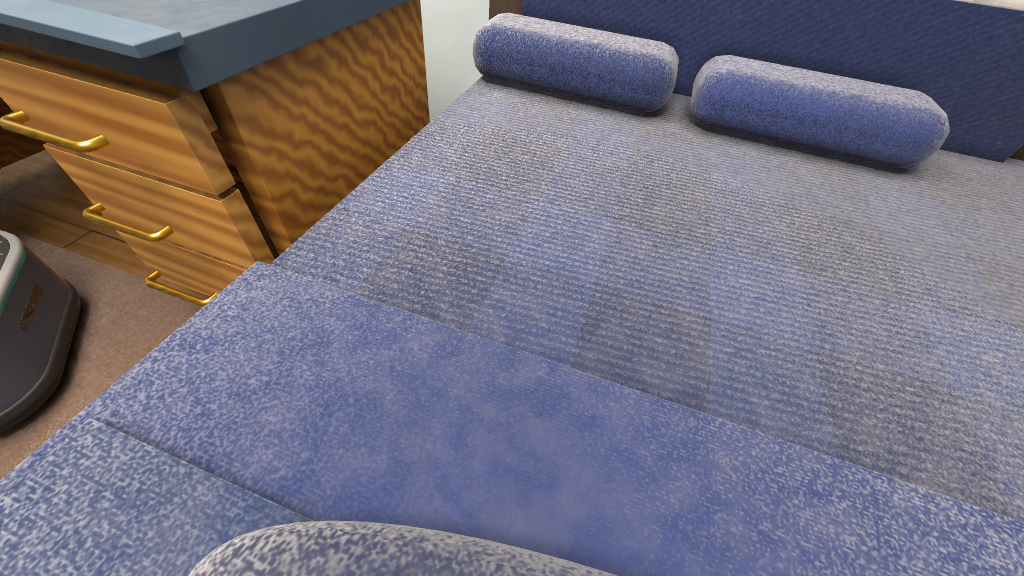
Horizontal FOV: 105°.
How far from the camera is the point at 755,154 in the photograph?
953mm

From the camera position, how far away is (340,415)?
0.43 m

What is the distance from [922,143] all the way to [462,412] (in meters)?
1.14

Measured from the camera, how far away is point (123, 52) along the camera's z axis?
448 millimetres

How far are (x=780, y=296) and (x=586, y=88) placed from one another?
69.9cm

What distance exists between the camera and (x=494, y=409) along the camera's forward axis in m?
0.45

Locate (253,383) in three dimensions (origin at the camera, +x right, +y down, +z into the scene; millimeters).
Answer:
(-293, 108, 448)

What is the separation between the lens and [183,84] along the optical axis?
0.52 m

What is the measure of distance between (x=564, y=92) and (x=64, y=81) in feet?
3.14

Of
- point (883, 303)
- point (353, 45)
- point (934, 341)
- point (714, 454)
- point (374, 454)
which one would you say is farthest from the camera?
point (353, 45)

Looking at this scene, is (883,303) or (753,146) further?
(753,146)

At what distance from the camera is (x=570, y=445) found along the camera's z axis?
42.9 cm

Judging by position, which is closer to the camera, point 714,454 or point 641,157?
point 714,454

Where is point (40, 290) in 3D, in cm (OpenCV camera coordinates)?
(-113.9, 0.6, 95.4)

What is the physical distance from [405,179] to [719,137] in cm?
78.5

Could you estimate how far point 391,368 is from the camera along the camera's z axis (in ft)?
1.56

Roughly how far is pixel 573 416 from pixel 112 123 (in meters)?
0.81

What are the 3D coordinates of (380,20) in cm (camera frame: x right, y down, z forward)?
(-28.2, -57.3, 84.6)

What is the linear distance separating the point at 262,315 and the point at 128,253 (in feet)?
3.94

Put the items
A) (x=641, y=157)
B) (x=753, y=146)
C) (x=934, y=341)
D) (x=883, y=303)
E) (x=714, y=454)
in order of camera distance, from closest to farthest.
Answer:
(x=714, y=454)
(x=934, y=341)
(x=883, y=303)
(x=641, y=157)
(x=753, y=146)

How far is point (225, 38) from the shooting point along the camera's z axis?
1.760 ft

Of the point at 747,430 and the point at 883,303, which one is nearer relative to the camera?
the point at 747,430

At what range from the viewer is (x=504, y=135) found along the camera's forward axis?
0.92 metres
